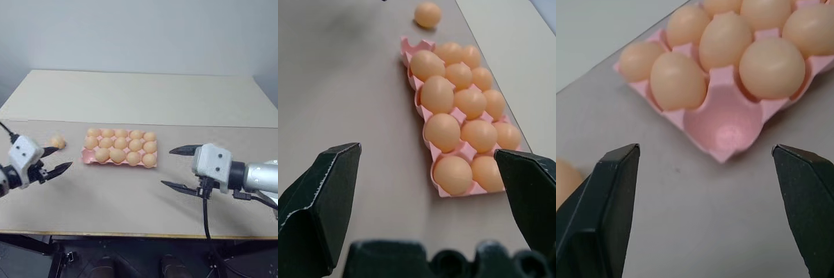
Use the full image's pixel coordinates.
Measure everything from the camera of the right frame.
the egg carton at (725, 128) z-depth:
18.3cm
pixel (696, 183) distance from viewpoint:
17.6cm
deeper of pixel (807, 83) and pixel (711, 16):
pixel (711, 16)
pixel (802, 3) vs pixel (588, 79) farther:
pixel (588, 79)
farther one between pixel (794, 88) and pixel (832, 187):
pixel (794, 88)
